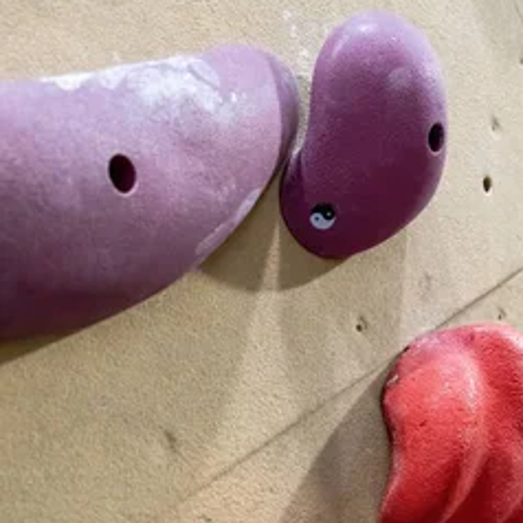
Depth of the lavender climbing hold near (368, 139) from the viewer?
It's 1.24 metres away.
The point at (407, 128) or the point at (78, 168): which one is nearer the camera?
Pretty sure it's the point at (78, 168).
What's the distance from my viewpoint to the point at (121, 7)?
About 1.14 metres from the camera.
